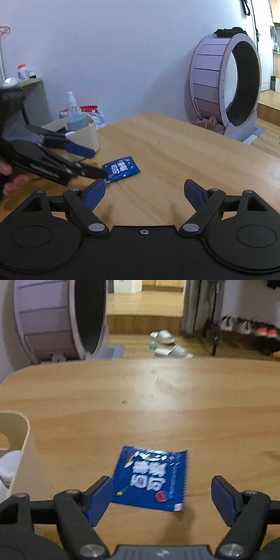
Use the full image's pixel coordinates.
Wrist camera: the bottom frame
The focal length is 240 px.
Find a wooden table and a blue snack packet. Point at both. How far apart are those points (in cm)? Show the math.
Wooden table: pixel (197, 408), depth ≈ 28.3 cm
Blue snack packet: pixel (152, 477), depth ≈ 19.8 cm
Difference across the image ≈ 8.1 cm
Depth difference = 28.3 - 19.8 = 8.5 cm
Distance = √(difference across the image² + depth difference²) = √(8.1² + 8.5²) = 11.7 cm
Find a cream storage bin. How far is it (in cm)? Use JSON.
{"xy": [19, 433], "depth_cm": 15.4}
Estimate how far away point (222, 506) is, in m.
0.118
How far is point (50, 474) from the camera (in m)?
0.193
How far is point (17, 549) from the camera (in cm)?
5.3
